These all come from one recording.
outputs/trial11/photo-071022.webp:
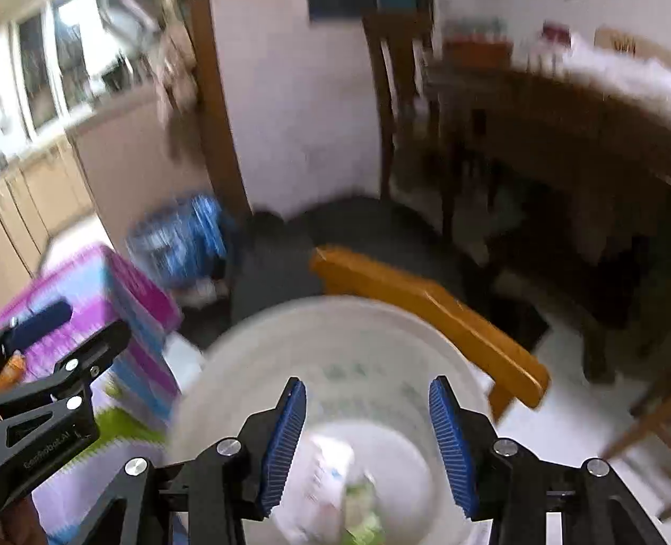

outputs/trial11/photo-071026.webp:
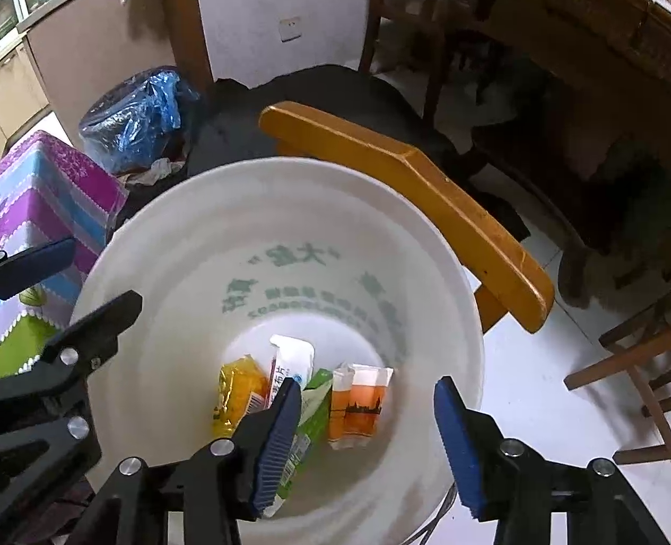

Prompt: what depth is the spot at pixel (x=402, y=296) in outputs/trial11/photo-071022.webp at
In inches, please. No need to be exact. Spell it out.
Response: Twelve inches.

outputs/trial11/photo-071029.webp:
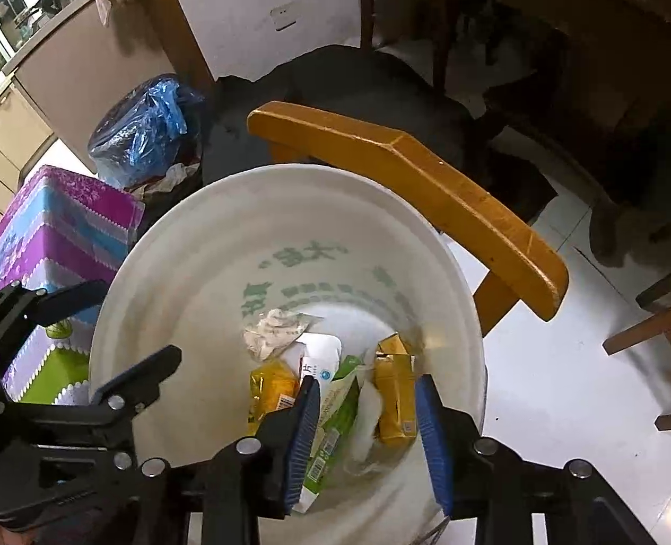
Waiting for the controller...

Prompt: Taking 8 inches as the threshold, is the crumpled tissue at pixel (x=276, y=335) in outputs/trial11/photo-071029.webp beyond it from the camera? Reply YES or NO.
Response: YES.

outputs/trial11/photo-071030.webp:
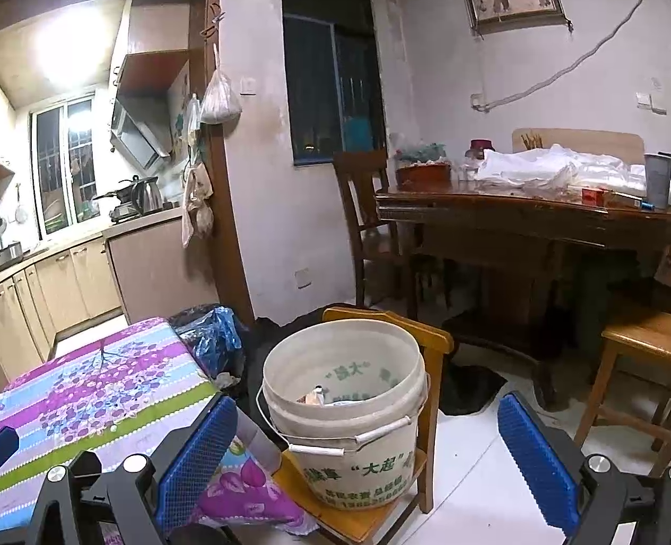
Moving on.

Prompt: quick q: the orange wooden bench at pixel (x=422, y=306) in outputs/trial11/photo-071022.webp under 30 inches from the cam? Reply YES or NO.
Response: YES.

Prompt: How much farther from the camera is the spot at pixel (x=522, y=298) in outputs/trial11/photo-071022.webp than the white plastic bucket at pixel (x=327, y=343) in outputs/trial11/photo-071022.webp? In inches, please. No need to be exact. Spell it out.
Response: Twenty-seven inches.

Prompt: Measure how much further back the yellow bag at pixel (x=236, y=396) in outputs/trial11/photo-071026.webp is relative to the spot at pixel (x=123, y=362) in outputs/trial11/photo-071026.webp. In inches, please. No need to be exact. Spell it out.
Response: Four inches.

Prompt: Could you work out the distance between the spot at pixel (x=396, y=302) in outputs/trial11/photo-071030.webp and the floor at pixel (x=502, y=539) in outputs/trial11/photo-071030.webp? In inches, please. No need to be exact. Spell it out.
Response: Sixty-two inches.

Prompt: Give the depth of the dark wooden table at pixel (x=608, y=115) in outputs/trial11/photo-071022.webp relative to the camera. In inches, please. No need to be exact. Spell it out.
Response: Ten inches.

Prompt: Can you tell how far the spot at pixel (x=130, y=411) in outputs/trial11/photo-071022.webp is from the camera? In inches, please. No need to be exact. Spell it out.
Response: Eleven inches.

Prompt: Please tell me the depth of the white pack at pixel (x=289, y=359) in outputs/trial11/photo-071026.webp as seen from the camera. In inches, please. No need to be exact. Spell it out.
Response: Fourteen inches.

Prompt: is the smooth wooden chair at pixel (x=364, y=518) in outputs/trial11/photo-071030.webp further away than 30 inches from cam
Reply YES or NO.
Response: NO.

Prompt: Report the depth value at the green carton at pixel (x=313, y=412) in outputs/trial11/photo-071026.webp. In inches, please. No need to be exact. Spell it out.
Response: Eleven inches.

